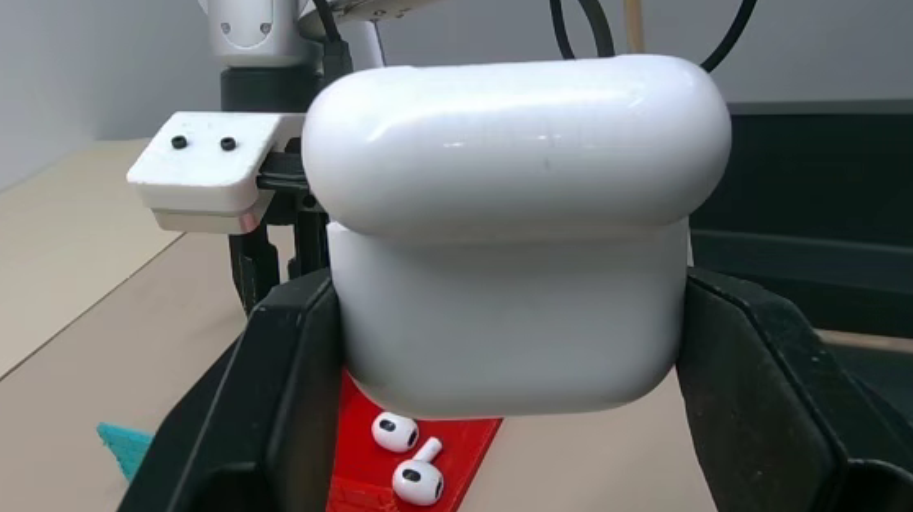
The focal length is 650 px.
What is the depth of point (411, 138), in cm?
7.2
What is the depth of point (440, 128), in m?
0.072
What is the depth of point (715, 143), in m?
0.074
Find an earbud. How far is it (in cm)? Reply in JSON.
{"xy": [416, 480], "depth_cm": 23.1}
